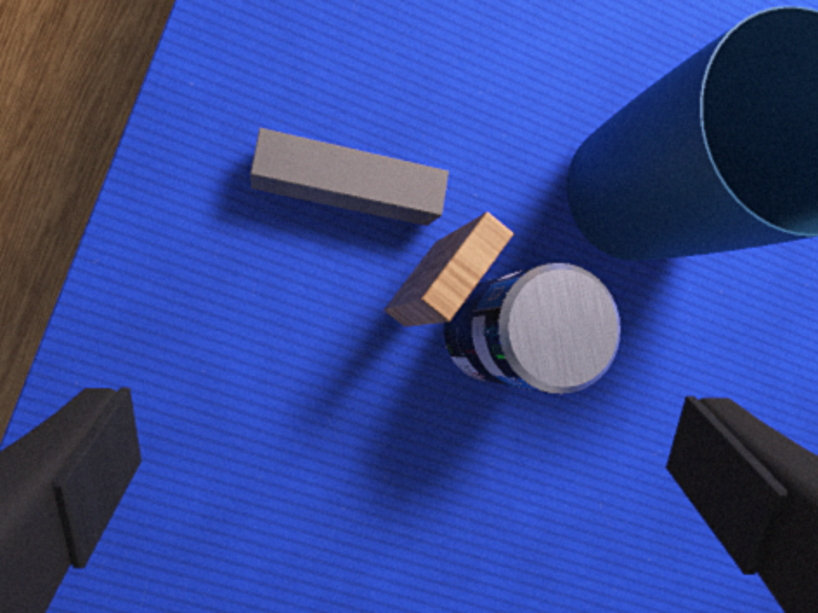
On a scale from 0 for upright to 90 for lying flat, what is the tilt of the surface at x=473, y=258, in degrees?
90 deg
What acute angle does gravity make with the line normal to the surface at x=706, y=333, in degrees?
0 deg
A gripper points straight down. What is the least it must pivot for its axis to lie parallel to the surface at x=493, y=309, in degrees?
1 deg
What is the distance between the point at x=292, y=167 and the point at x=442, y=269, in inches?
5 inches
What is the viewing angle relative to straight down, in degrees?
14 deg
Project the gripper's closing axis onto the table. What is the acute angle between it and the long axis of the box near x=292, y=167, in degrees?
9 deg
